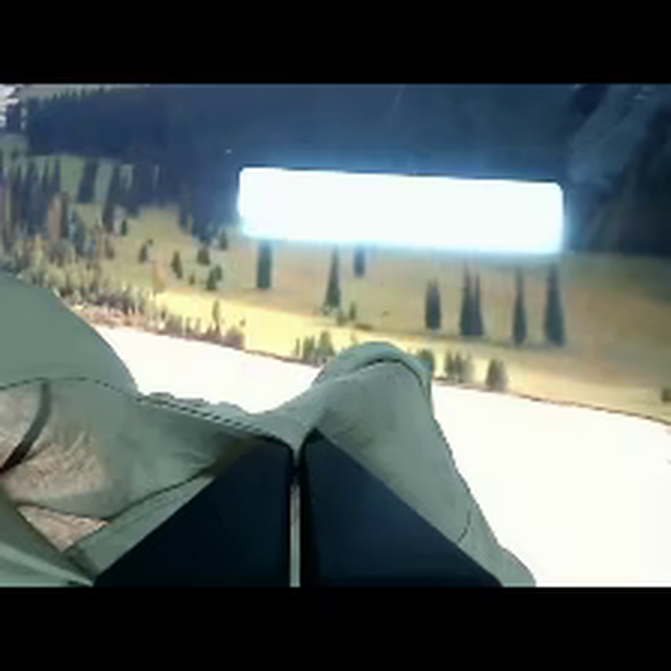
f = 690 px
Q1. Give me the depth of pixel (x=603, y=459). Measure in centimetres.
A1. 38.5

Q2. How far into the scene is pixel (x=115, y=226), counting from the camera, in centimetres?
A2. 40.8

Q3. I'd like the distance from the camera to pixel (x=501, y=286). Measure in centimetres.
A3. 39.6

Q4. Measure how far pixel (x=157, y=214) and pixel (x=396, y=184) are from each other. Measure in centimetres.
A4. 14.3

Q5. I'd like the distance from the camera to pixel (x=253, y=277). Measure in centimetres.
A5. 40.2

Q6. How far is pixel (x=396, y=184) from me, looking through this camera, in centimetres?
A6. 40.3

